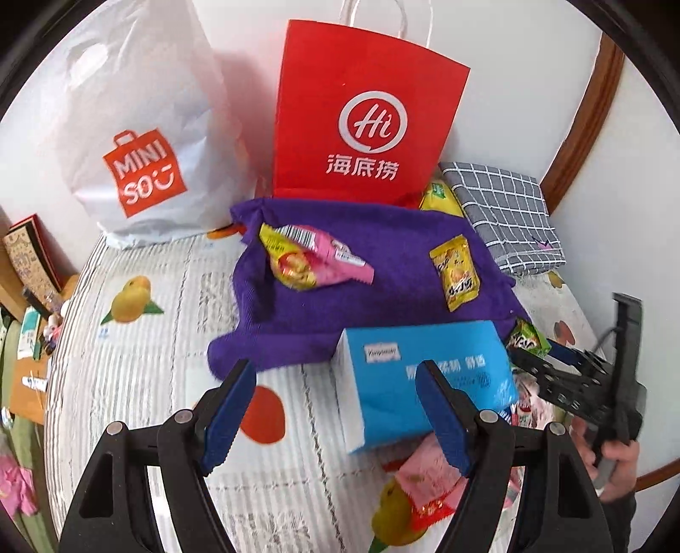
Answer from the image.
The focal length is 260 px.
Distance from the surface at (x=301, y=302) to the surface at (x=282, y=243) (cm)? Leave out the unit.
7
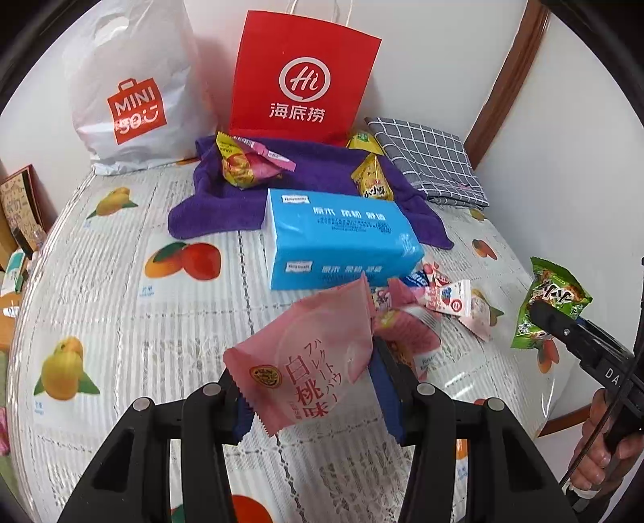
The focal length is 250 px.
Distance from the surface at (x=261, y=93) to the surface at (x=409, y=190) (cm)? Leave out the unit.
30
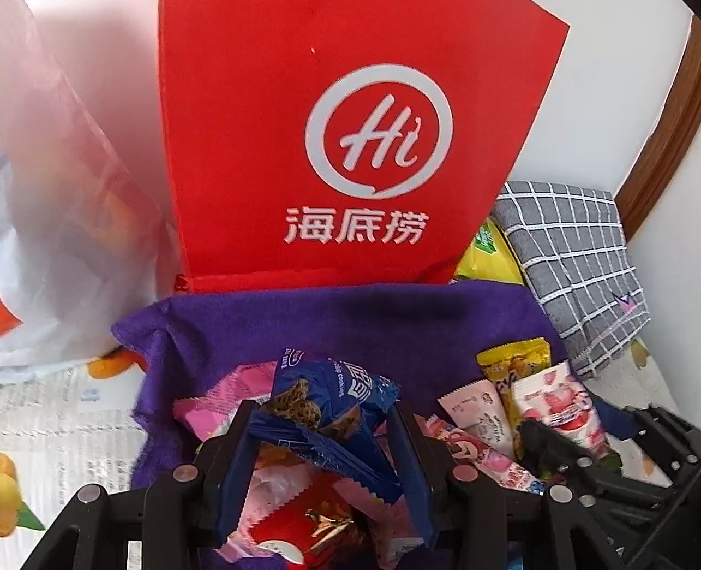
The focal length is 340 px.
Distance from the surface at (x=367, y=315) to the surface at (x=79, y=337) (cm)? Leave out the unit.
21
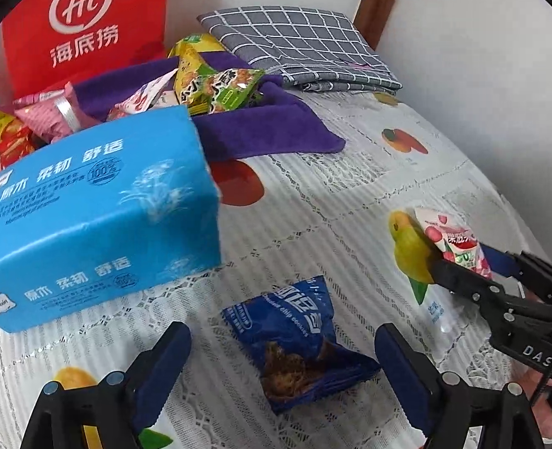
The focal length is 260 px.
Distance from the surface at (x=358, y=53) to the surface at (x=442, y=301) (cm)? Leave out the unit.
49
